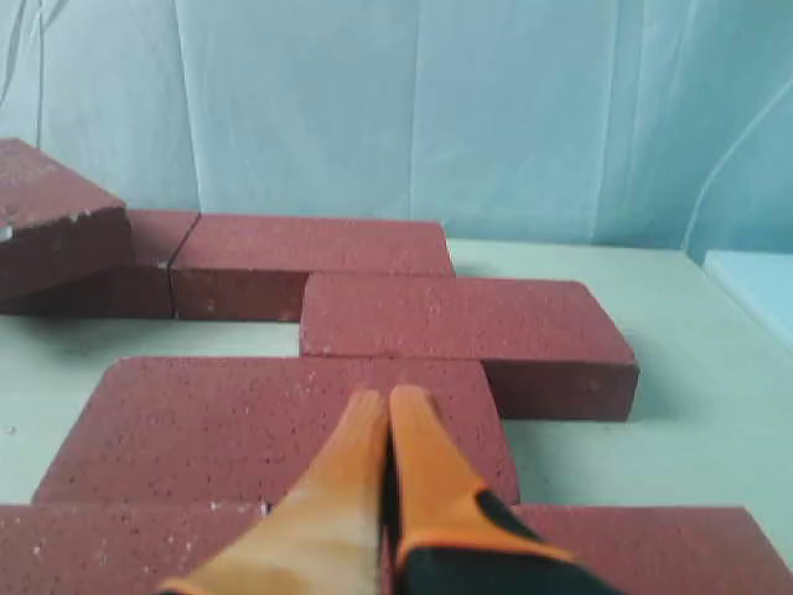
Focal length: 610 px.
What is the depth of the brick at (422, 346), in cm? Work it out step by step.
Physical size ≈ 23.1 cm
Endpoints: (300, 343), (632, 352)
Size in pixels = sqrt((632 - 300)^2 + (352 - 343)^2) = 332 px
Depth = focal length * physical size / size in pixels = 610 * 23.1 / 332 = 42.4 cm
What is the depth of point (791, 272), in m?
0.646
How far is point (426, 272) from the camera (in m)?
0.519
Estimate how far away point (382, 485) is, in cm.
8.9
